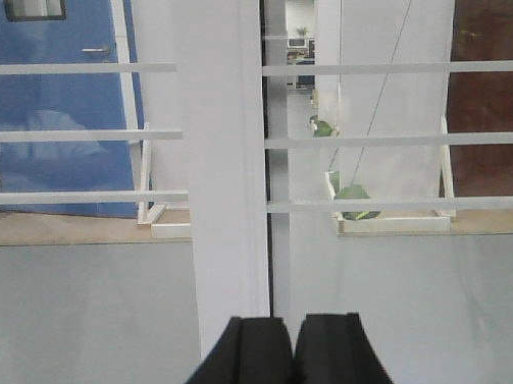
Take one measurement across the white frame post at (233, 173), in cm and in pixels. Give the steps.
Actual size ≈ 7.5 cm
Opposite edges: (188, 178), (263, 171)
Size in the image = √((263 − 188)² + (178 − 171)²) = 75 px
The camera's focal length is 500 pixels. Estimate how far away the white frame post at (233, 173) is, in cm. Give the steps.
Distance from the camera = focal length × actual size / size in the image = 500 × 7.5 / 75 = 50.0 cm
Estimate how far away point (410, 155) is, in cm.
50.6
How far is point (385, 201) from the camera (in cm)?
52.0
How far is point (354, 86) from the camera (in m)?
0.487
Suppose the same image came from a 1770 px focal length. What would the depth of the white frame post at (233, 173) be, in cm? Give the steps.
Distance from the camera = focal length × actual size / size in the image = 1770 × 7.5 / 75 = 177.0 cm
